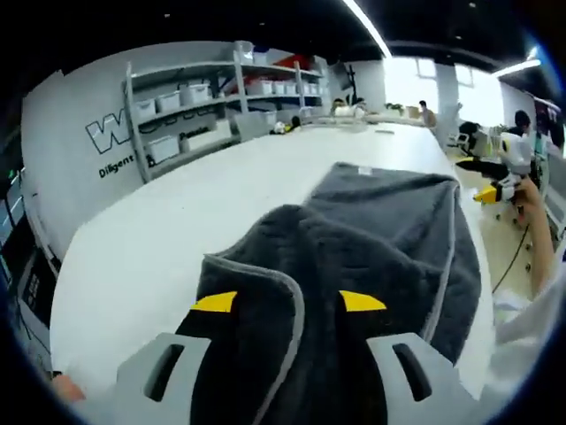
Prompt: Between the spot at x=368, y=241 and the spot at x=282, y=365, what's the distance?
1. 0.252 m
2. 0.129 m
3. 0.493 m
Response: 2.

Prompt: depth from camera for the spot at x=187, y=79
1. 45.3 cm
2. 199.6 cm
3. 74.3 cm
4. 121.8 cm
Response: 2.

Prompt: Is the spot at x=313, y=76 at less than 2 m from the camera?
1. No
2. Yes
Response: 1.

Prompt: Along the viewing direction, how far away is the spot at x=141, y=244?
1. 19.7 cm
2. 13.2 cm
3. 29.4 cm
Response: 3.

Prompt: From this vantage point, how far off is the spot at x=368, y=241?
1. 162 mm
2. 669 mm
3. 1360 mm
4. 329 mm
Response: 1.

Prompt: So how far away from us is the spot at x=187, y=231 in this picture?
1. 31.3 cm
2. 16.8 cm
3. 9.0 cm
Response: 1.

